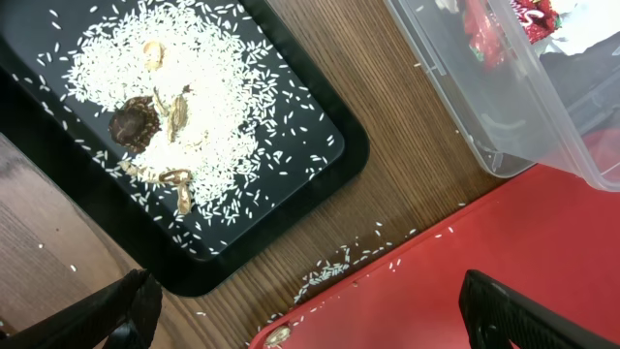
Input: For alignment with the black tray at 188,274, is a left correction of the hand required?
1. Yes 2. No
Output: 1.
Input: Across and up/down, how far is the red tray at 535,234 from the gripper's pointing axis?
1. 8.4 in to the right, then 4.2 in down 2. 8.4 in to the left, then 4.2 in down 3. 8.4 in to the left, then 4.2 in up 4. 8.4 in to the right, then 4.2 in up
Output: 1.
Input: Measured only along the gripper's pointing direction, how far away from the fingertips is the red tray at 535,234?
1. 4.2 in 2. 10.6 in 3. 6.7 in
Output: 3.
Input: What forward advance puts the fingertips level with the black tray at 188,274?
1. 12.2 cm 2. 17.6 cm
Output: 1.
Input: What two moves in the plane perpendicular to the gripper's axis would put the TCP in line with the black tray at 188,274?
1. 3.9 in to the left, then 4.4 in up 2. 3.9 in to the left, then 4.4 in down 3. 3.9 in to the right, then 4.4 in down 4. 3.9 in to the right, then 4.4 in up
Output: 2.
